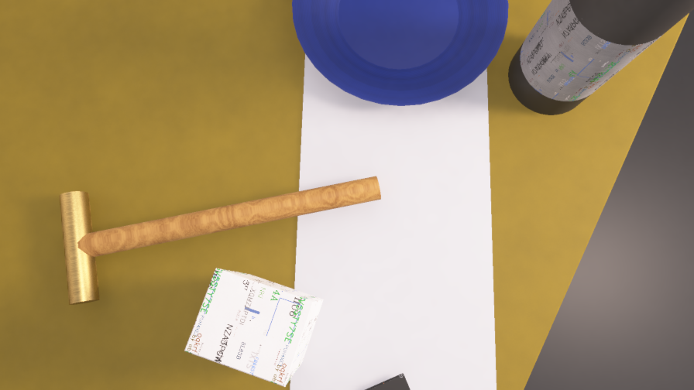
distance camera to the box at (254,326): 370 millimetres
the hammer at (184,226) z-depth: 492 millimetres
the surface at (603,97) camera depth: 542 millimetres
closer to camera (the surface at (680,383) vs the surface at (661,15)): The surface at (661,15)
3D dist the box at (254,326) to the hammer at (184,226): 166 millimetres
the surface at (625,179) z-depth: 1321 millimetres
